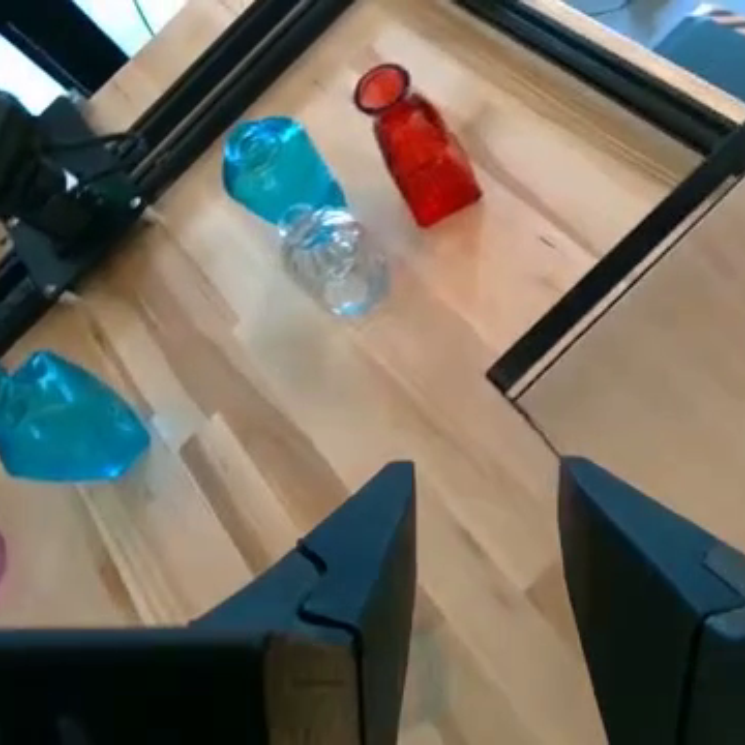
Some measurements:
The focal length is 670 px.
Tell me which way, left or right, the TCP should go for the blue vase at x=69, y=435. Reply in plain English.

With respect to the fingers, the blue vase at x=69, y=435 is located on the left.

How far must I push the gripper forward so the fingertips line up with the blue vase at x=69, y=435 in centimeters? Reply in plain English.

The forward distance from the fingertips along the gripper's pointing direction to the blue vase at x=69, y=435 is 31.4 cm.

